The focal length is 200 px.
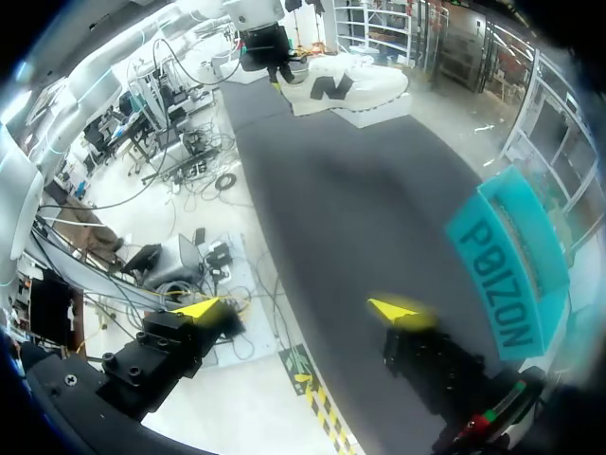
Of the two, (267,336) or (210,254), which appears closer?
(267,336)

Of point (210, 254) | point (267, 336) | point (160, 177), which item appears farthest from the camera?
point (160, 177)

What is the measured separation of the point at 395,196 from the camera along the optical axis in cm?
45.6

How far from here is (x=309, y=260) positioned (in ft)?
1.35

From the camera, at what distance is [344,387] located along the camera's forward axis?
27.8cm

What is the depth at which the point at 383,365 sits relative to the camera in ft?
0.94

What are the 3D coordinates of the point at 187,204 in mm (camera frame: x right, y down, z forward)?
(-979, -217, 1587)

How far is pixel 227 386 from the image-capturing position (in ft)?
2.78

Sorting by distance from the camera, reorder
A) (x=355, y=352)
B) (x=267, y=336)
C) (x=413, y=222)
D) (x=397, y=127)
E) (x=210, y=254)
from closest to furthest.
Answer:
(x=355, y=352) → (x=413, y=222) → (x=397, y=127) → (x=267, y=336) → (x=210, y=254)

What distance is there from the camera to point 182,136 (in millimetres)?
1663

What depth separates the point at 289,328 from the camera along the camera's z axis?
1.00m

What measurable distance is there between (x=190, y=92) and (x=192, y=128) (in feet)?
5.02

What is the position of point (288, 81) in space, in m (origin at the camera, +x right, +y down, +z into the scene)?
(-0.019, -0.326, 0.358)

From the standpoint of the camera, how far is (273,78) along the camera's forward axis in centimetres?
36.6

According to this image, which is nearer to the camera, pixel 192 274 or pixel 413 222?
pixel 413 222

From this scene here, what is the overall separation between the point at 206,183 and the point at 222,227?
0.56 meters

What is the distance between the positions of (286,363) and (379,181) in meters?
1.00

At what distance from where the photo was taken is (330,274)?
0.39 meters

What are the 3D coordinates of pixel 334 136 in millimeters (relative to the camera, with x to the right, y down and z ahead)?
(124, -298, 596)

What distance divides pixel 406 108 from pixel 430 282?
66.9 centimetres

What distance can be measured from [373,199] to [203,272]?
3.495ft

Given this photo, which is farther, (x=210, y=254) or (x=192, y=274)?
(x=210, y=254)

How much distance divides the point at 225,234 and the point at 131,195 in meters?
1.81
